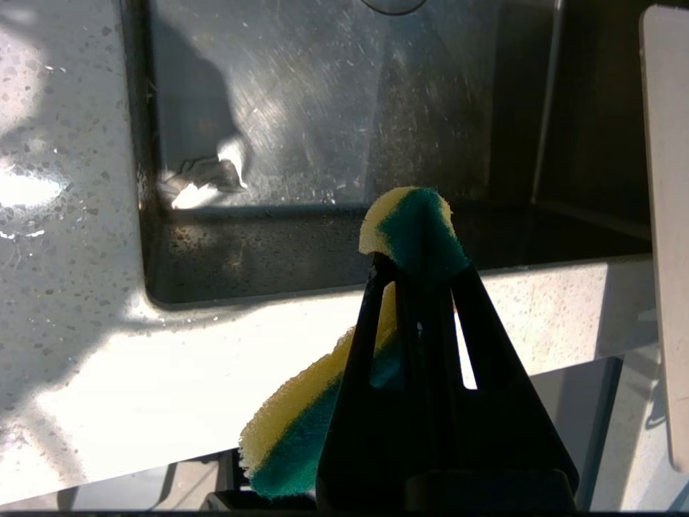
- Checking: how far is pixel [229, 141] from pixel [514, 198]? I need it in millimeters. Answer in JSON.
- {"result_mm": 355}
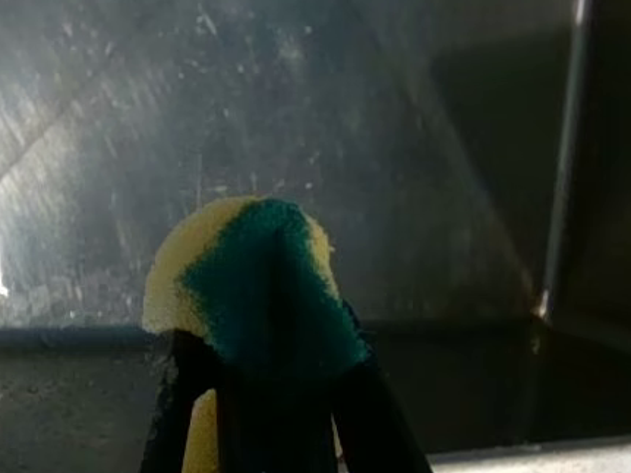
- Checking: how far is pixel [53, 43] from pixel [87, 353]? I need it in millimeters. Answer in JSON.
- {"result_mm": 166}
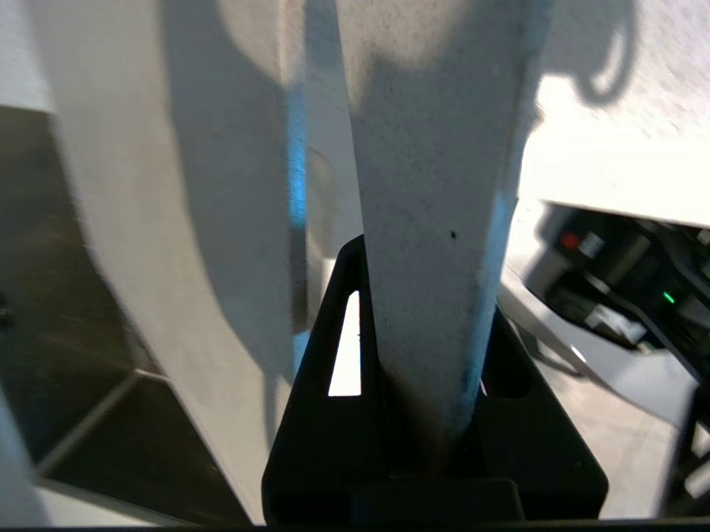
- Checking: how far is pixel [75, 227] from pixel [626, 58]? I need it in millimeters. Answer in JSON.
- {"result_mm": 665}
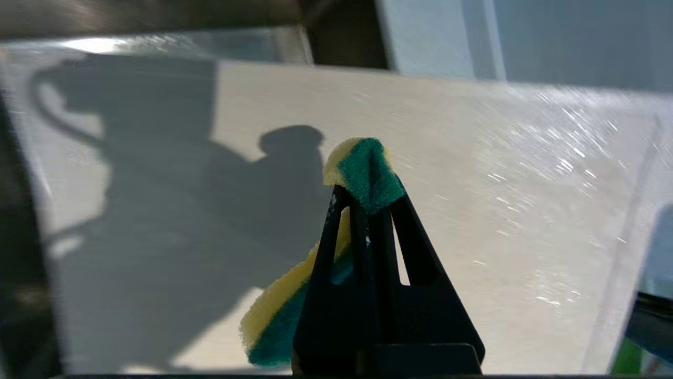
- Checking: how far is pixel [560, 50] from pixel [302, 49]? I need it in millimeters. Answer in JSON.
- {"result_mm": 423}
